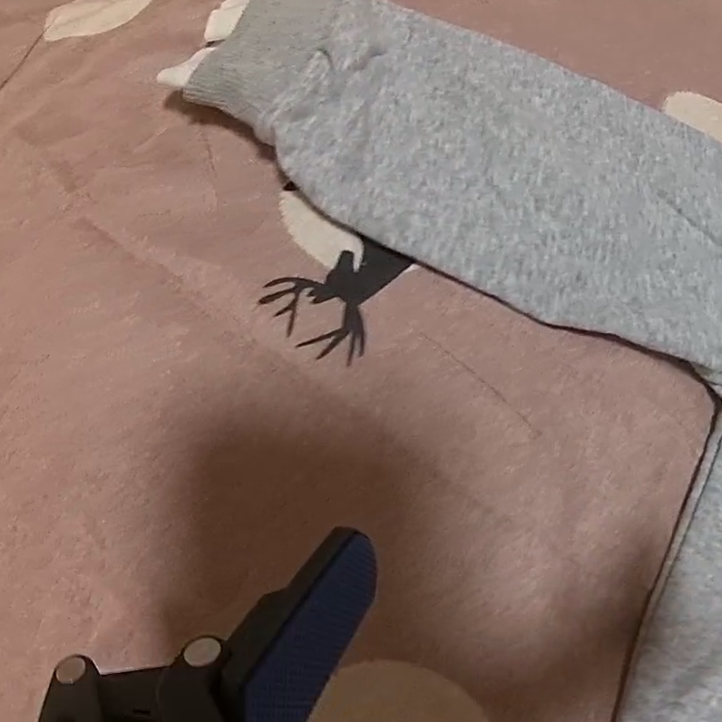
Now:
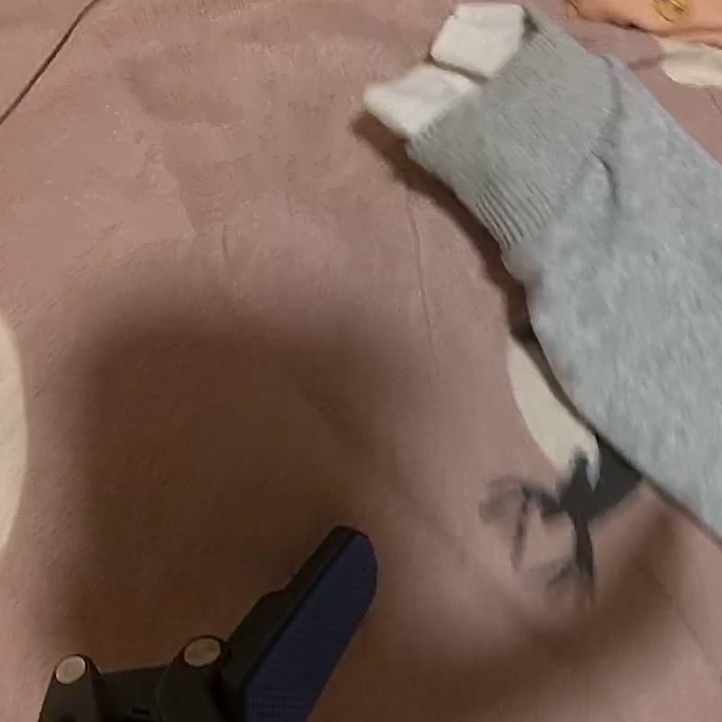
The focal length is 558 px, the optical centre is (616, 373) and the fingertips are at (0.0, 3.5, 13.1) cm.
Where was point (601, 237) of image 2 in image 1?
[328, 97]
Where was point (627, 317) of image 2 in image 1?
[371, 148]
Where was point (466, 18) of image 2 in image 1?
[225, 7]
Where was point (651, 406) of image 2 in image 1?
[396, 201]
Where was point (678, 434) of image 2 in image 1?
[425, 216]
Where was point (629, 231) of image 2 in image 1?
[353, 87]
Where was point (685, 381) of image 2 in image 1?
[431, 179]
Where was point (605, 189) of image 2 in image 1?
[325, 67]
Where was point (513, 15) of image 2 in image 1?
out of view
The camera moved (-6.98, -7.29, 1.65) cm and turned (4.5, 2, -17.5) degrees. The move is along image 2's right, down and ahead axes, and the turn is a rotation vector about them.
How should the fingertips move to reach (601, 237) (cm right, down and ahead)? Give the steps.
In image 1: (328, 97)
Lens distortion: too large to triangulate
Depth ≈ 15.1 cm
Right of the camera = (x - centre x) · depth / focal length = (601 - 616) · 15.1 / 558 = -0.4 cm
Down from the camera = (y - centre y) · depth / focal length = (237 - 373) · 15.1 / 558 = -3.7 cm
From the fingertips = (right, down, depth) - fingertips = (-0.4, -3.7, 15.1) - (0.0, 3.5, 13.1) = (-0.4, -7.2, 2.0) cm
Between the fingers? no
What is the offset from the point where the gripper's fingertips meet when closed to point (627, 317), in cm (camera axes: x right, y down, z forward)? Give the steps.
In image 1: (371, 148)
Lens distortion: too large to triangulate
Depth ≈ 16.1 cm
Right of the camera = (x - centre x) · depth / focal length = (627 - 616) · 16.1 / 558 = 0.3 cm
Down from the camera = (y - centre y) · depth / focal length = (317 - 373) · 16.1 / 558 = -1.6 cm
From the fingertips = (right, down, depth) - fingertips = (0.3, -1.6, 16.1) - (0.0, 3.5, 13.1) = (0.3, -5.1, 3.0) cm
Between the fingers? no
